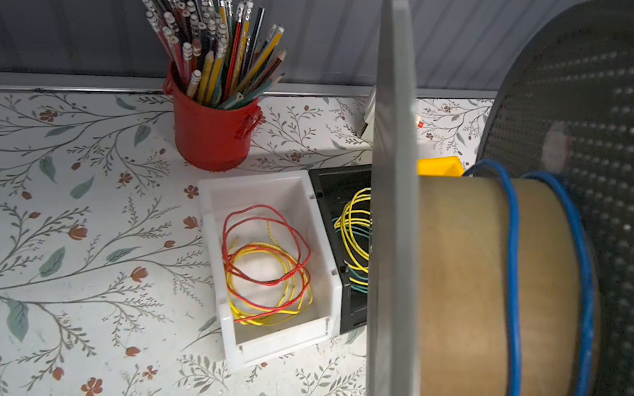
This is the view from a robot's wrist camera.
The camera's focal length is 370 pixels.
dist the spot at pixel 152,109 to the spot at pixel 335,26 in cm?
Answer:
Estimated: 27.9 centimeters.
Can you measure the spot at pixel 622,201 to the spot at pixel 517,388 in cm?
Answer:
roughly 5.3 centimeters
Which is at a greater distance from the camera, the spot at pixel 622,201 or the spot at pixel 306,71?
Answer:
The spot at pixel 306,71, by depth.
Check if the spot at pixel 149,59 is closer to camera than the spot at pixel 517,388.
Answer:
No.
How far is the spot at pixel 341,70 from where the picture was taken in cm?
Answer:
65.1 centimeters from the camera.
